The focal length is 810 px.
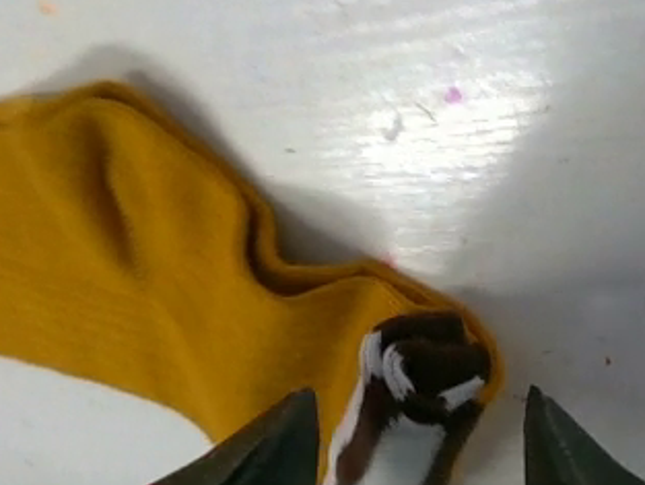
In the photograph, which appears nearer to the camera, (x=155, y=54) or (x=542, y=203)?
(x=542, y=203)

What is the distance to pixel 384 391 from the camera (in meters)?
0.151

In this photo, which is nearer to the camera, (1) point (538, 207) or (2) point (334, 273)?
(1) point (538, 207)

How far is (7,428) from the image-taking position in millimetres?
304

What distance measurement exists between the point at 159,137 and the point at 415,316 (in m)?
0.067

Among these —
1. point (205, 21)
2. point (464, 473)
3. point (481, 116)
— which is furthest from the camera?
point (464, 473)

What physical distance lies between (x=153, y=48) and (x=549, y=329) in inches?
3.92

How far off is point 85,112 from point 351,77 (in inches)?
2.53

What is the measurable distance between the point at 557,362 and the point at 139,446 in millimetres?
153

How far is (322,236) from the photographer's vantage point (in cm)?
17.8

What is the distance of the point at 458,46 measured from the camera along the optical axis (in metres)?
0.140

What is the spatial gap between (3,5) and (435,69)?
0.105 m

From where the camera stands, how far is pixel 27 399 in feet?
0.934

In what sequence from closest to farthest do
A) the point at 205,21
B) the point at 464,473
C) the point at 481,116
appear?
the point at 481,116 < the point at 205,21 < the point at 464,473

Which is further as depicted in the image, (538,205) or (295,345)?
(295,345)

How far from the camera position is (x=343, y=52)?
153 millimetres

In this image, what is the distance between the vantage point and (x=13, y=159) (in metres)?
0.211

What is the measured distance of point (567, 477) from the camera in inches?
3.75

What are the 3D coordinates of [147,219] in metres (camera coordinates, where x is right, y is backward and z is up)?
(-0.039, -0.195, 0.005)

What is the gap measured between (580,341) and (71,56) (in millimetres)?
127

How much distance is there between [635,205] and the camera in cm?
13.5

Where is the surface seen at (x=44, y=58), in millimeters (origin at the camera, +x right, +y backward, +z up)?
(-61, -197, 41)

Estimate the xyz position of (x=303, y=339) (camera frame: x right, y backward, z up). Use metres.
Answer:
(-0.004, -0.190, -0.023)
